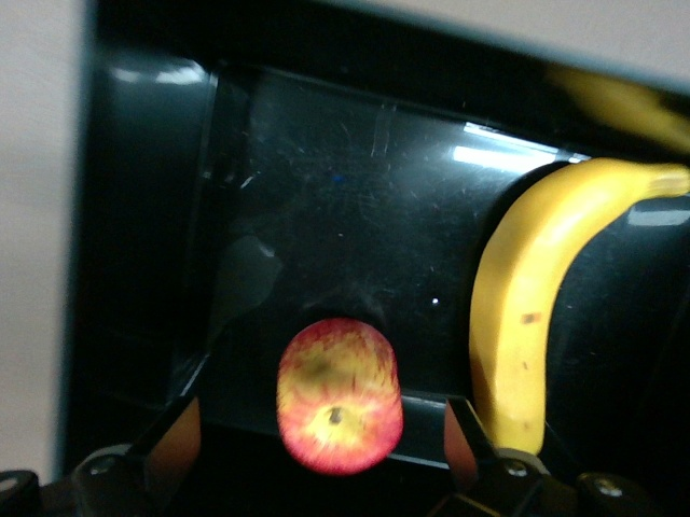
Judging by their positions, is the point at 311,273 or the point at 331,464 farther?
the point at 311,273

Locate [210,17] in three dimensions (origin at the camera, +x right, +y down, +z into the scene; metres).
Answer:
(-0.055, -0.099, 0.166)

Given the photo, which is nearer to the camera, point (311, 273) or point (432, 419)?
point (311, 273)

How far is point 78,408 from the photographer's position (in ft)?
0.55

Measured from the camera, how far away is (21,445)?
28.1 cm

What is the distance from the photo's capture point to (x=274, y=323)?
0.835 ft

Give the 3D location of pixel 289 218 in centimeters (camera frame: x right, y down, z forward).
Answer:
(-3.4, -2.6, 24.0)

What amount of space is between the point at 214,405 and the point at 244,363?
1.44 inches

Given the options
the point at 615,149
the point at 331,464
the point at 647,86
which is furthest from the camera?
the point at 615,149

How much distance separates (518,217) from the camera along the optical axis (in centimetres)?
21.2

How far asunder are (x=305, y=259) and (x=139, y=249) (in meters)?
0.09

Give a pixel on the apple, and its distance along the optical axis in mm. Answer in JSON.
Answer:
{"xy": [341, 395], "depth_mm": 192}

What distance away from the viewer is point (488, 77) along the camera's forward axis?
0.530ft

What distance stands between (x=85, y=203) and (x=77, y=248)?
0.054ft

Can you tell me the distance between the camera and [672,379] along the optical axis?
25.0 centimetres

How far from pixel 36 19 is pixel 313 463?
27.0cm

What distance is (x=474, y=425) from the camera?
0.426ft

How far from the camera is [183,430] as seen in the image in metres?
0.14
